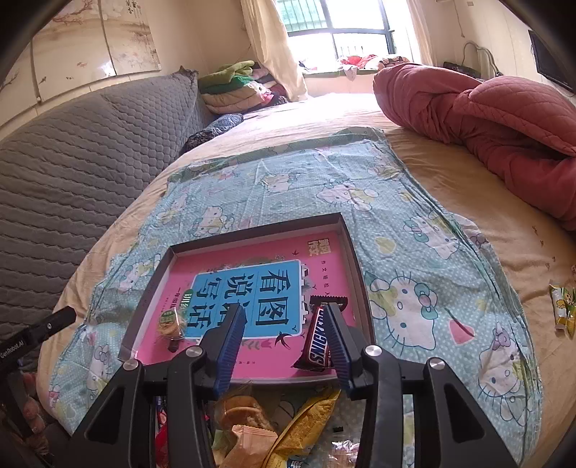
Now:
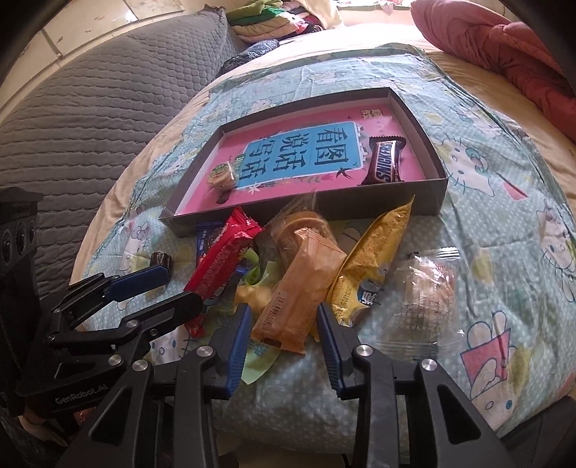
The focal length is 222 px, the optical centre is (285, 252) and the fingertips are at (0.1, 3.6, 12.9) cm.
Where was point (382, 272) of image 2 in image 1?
[307, 450]
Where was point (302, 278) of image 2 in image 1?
[240, 460]
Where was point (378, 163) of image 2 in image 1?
[313, 341]
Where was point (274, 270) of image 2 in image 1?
[221, 437]
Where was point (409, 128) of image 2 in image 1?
[353, 279]
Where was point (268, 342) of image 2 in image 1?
out of view
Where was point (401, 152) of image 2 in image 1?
[340, 318]
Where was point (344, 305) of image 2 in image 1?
out of view
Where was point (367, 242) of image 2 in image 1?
[294, 429]
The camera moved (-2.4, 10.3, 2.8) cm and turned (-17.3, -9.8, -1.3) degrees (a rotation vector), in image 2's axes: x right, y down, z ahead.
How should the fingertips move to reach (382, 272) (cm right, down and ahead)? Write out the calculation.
In image 1: (307, 450)
Lens distortion: too large to triangulate
Estimated depth ≈ 13.3 cm
Right of the camera ≈ 6.3 cm
Down from the camera ≈ 1.3 cm
From the fingertips = (right, down, depth) − fingertips = (6.3, 1.3, 13.3) − (0.1, 3.6, 12.9) = (6.2, -2.3, 0.4) cm
Between the fingers? no
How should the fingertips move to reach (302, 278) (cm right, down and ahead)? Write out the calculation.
In image 1: (240, 460)
Lens distortion: too large to triangulate
Estimated depth ≈ 12.9 cm
Right of the camera = (x − centre x) × depth / focal length = (302 − 285) × 12.9 / 222 = 1.0 cm
Down from the camera = (y − centre y) × depth / focal length = (278 − 252) × 12.9 / 222 = 1.5 cm
From the fingertips = (right, down, depth) − fingertips = (1.0, 1.5, 12.9) − (0.1, 3.6, 12.9) = (0.9, -2.1, 0.0) cm
Between the fingers? no
